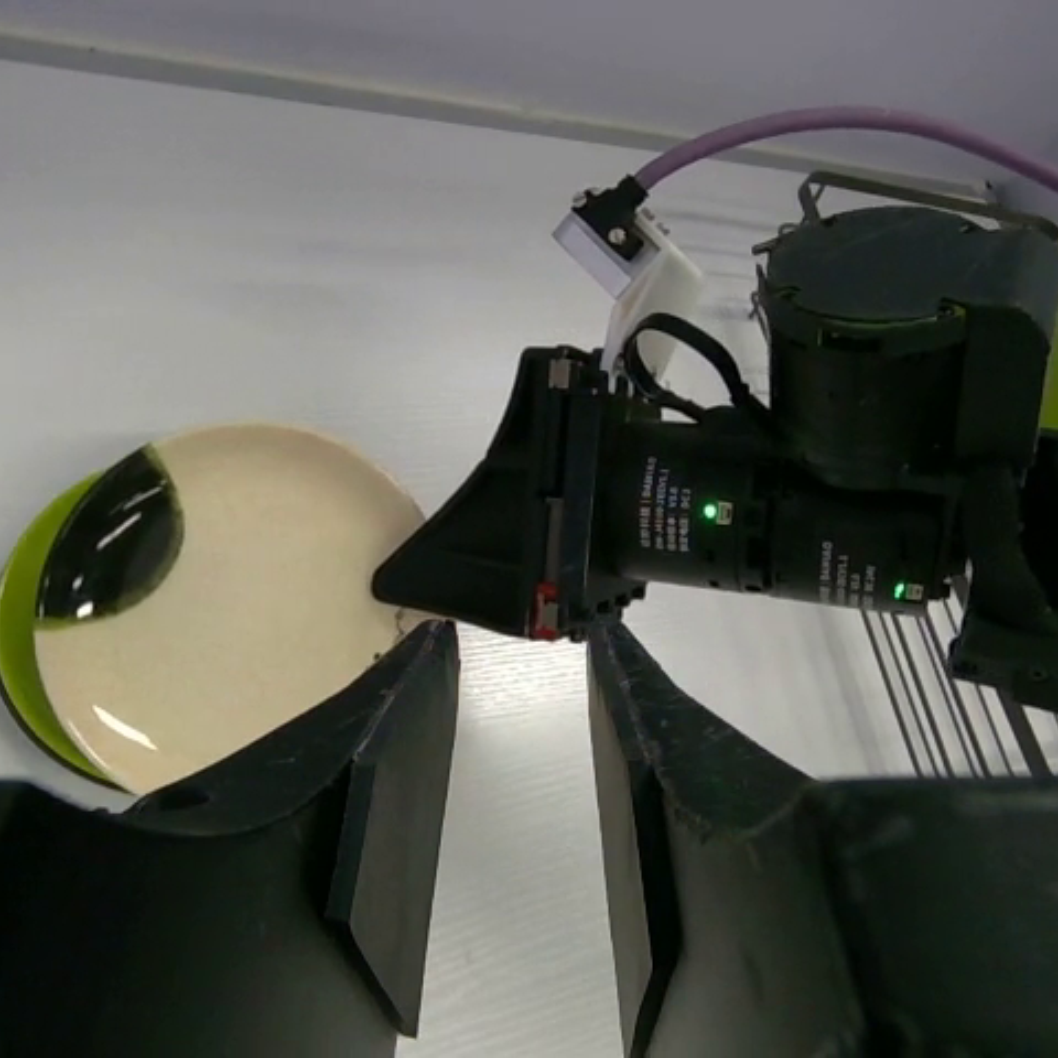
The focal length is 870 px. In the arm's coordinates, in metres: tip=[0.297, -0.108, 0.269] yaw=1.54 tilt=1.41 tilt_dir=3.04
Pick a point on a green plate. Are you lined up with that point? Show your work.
Green plate: pixel (14, 596)
Where the gripper would land, going straight down: (312, 859)
Offset right in the picture ≈ -0.130 m
Offset up in the picture ≈ 0.088 m
Picture right, in the arm's axes = (cos(yaw), sin(yaw)) = (cos(1.54), sin(1.54)) = (0.031, 1.000)
Picture up, in the arm's axes = (-sin(yaw), cos(yaw)) = (-1.000, 0.031)
Move = offset right · picture right + offset up · picture up = -0.130 · (0.031, 1.000) + 0.088 · (-1.000, 0.031) = (-0.092, -0.127) m
New position = tip + move = (0.297, -0.108) + (-0.092, -0.127) = (0.205, -0.235) m
Distance to move = √((-0.092)² + (-0.127)²) = 0.157 m
Lined up (within 0.02 m)? 0.157 ≥ 0.02, so no
